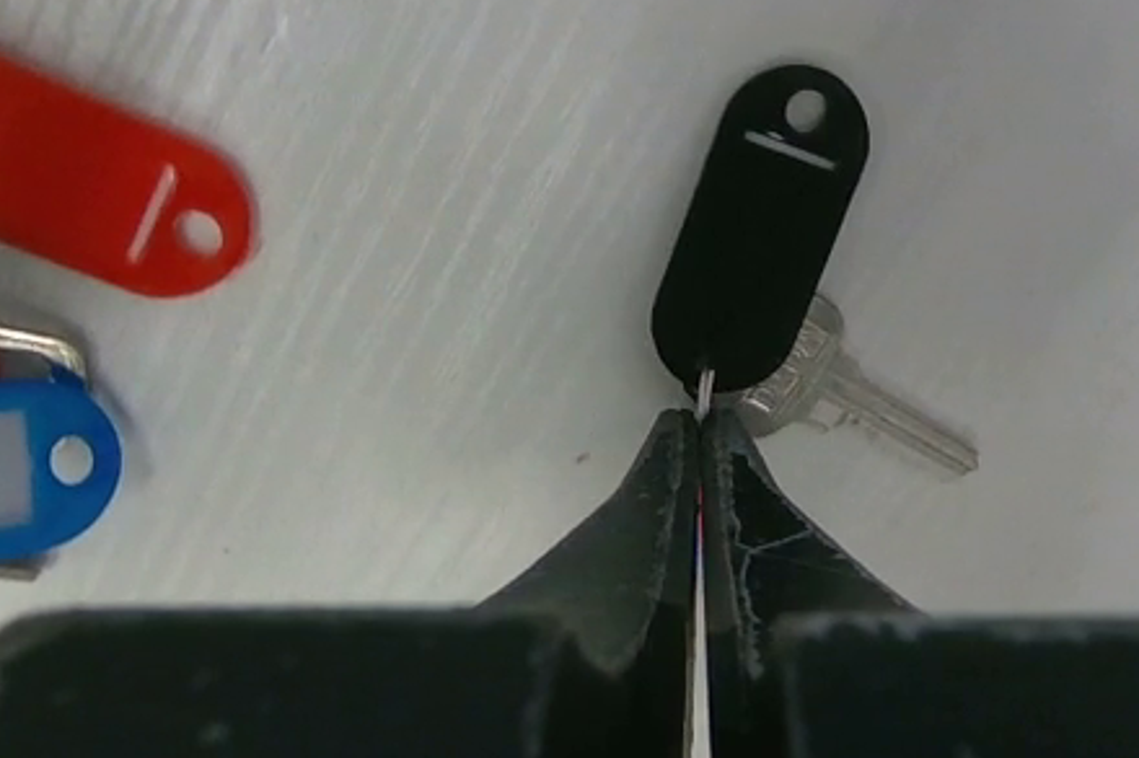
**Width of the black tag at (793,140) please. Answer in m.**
about 0.02 meters

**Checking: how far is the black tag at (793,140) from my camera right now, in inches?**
about 6 inches

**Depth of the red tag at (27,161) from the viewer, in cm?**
about 12 centimeters

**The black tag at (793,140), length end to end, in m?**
about 0.05 meters

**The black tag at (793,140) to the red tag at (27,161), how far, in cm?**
about 10 centimeters

